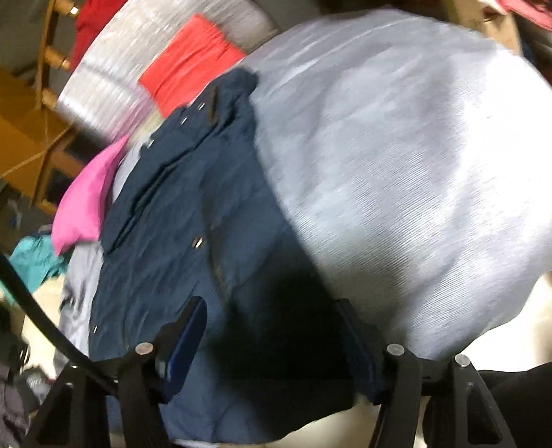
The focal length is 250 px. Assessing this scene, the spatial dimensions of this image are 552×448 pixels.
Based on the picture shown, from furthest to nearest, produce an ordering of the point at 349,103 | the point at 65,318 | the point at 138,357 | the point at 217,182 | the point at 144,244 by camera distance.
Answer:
1. the point at 65,318
2. the point at 144,244
3. the point at 217,182
4. the point at 349,103
5. the point at 138,357

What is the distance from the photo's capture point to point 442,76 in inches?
4.71

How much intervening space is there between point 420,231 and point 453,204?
0.02m

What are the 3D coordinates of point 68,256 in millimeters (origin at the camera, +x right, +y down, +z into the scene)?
(-846, 122, 722)

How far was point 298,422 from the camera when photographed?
97 mm

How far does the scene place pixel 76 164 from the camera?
0.84 metres

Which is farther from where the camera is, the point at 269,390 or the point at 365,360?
the point at 269,390

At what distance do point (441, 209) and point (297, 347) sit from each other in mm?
102

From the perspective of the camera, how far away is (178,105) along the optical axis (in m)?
0.79

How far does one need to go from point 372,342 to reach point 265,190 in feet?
0.42

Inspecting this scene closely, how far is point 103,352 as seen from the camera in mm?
232

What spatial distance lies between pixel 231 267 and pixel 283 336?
6.0cm

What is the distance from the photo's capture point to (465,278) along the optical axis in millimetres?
87

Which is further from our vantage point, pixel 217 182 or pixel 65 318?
pixel 65 318

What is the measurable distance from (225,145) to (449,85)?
0.746 ft

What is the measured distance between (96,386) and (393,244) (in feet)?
0.47

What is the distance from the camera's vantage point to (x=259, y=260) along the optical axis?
149 millimetres

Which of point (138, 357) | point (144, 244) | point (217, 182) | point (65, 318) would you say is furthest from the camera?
point (65, 318)

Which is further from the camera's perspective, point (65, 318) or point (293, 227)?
point (65, 318)

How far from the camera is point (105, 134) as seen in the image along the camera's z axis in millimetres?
957

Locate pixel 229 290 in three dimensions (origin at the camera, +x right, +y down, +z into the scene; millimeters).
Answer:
(-30, 43, 151)

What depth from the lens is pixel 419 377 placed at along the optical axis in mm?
55

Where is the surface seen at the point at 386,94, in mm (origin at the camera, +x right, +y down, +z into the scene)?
(82, -97, 149)
